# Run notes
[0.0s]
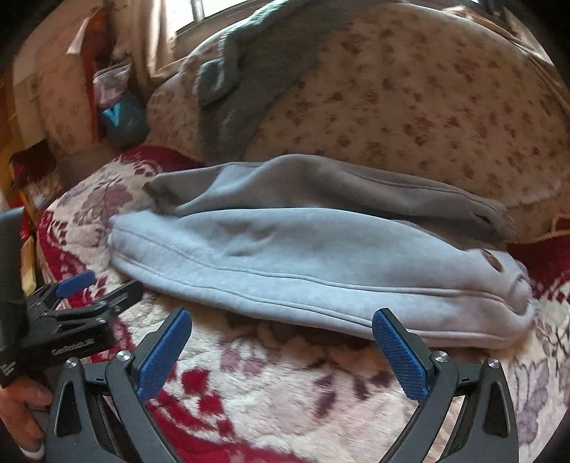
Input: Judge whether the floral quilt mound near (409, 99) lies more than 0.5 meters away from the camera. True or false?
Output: False.
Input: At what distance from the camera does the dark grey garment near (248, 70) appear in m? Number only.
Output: 0.395
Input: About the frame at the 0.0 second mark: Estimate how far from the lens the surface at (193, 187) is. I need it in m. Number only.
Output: 0.404
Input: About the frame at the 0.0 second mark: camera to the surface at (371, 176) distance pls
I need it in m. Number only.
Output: 0.325
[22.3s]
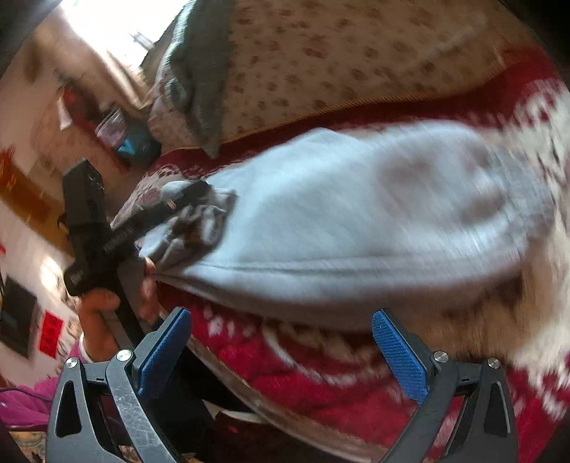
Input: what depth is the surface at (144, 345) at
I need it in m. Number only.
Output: 0.071
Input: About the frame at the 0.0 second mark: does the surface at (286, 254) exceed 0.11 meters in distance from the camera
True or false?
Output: True.
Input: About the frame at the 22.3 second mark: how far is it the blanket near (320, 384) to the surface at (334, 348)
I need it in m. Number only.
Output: 0.031
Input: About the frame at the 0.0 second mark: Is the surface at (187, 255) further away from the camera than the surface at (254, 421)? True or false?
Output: True.
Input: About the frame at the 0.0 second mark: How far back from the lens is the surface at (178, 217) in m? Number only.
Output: 0.384
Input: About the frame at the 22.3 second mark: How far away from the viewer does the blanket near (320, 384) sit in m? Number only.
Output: 0.141
